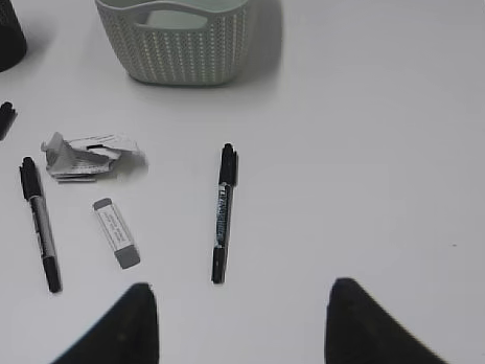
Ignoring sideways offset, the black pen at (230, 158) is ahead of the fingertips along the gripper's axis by 32.5 cm.
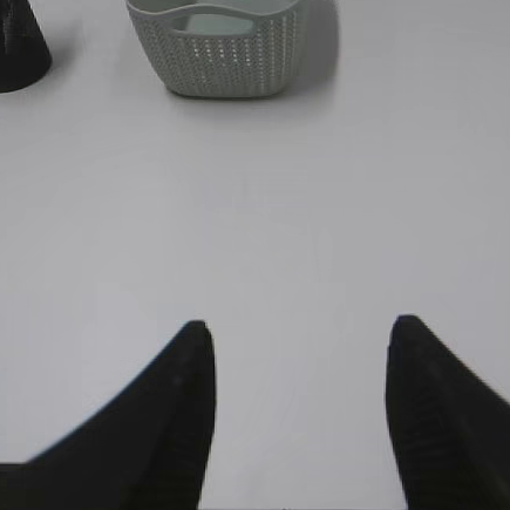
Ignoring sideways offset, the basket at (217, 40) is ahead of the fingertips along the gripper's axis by 38.4 cm.
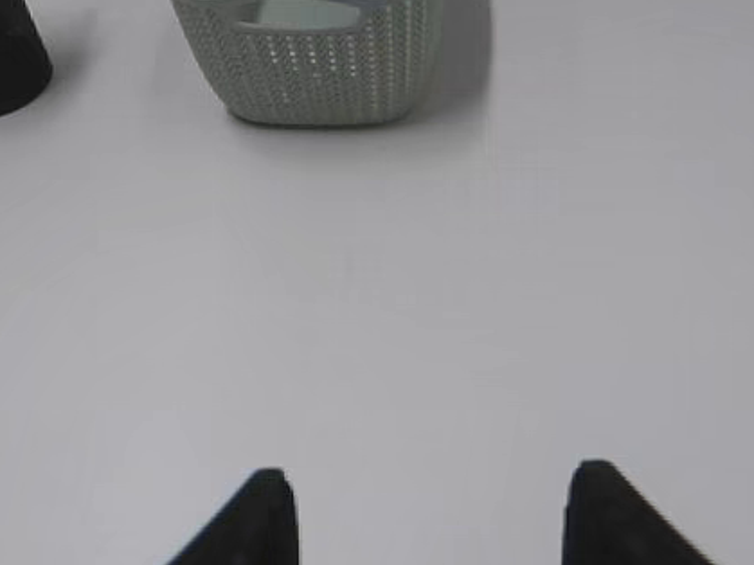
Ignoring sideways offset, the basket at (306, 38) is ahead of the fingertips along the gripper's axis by 38.5 cm.
